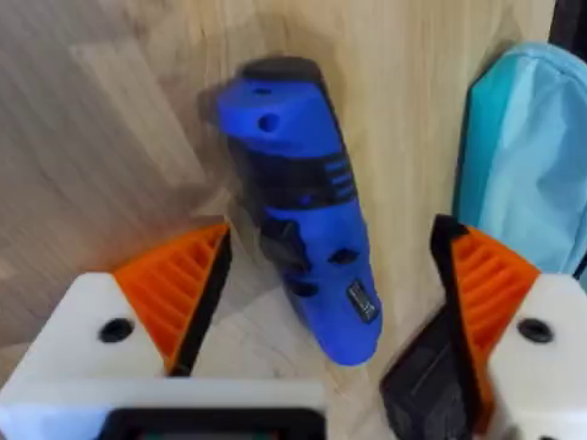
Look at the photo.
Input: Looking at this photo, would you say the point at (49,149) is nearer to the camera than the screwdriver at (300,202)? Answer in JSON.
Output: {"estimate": true}
